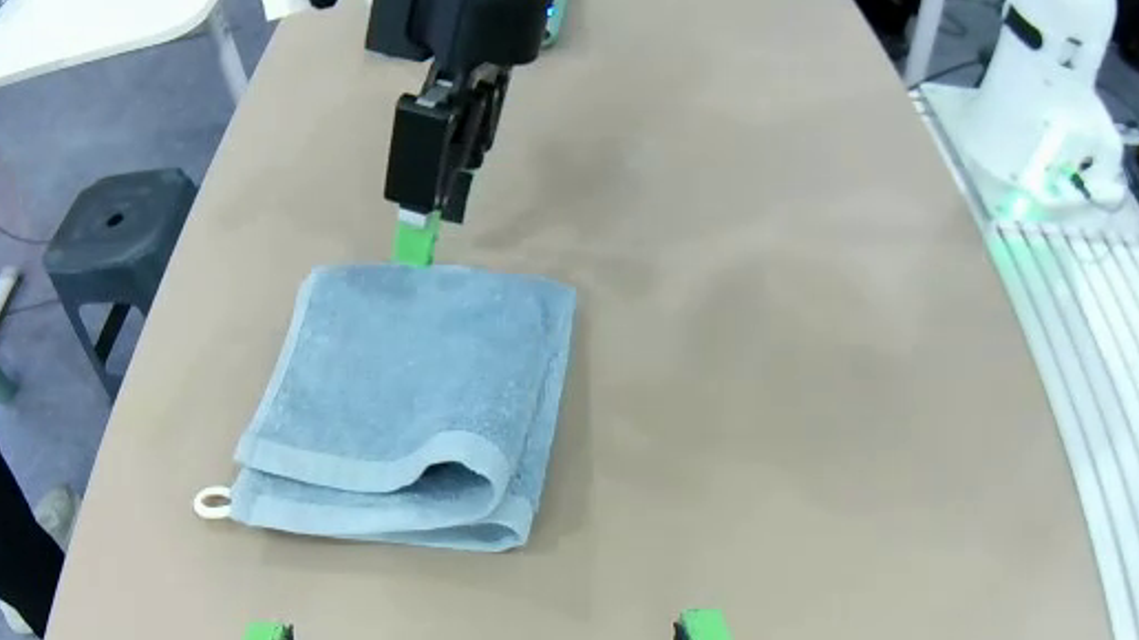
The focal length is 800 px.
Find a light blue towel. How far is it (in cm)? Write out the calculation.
Location: (402, 427)
Edge pixels: (271, 387), (554, 421)
Span in pixels = sqrt((554 - 271)^2 + (421 - 387)^2) = 285 px
Physical span ≈ 16.7 cm
Distance from the camera = focal length * physical span / span in pixels = 800 * 16.7 / 285 = 46.9 cm
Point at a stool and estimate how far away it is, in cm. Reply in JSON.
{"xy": [107, 254], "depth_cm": 128.1}
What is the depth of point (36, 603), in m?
1.155
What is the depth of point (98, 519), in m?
0.445
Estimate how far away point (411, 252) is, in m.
0.446
